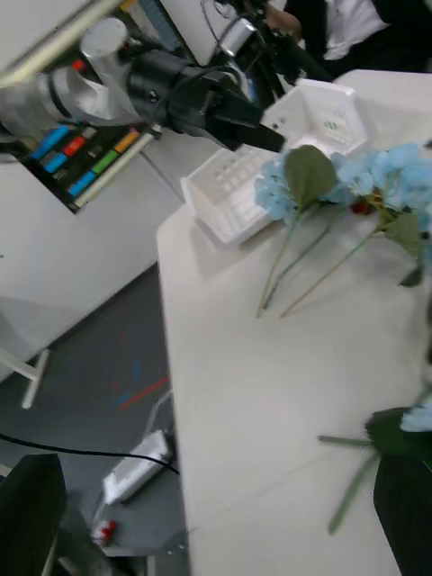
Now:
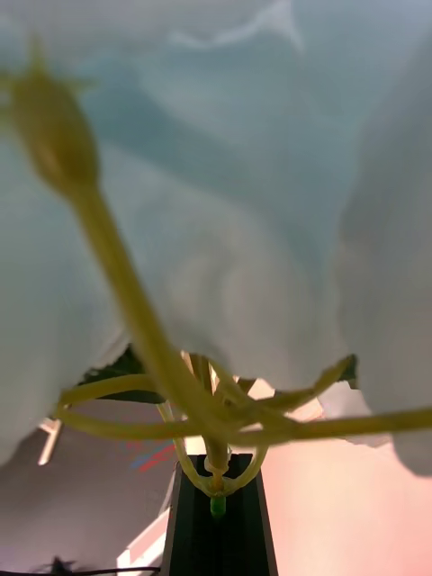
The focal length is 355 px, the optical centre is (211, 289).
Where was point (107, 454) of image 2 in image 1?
[90, 395]
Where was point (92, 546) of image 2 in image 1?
[79, 474]
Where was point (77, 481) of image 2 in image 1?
[61, 420]
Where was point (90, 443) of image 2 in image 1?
[72, 386]
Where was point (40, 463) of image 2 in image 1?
[24, 406]
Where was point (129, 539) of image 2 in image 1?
[113, 465]
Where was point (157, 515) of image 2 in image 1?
[140, 443]
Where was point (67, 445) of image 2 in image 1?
[50, 389]
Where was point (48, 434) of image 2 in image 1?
[29, 380]
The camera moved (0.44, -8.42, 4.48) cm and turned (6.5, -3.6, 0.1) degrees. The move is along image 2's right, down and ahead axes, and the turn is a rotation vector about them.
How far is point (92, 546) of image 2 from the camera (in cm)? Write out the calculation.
In image 1: (79, 474)
Lens distortion: too large to triangulate
Estimated depth ≈ 168.4 cm
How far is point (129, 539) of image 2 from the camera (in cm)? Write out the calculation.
In image 1: (113, 465)
Lens distortion: too large to triangulate
Estimated depth ≈ 156.6 cm
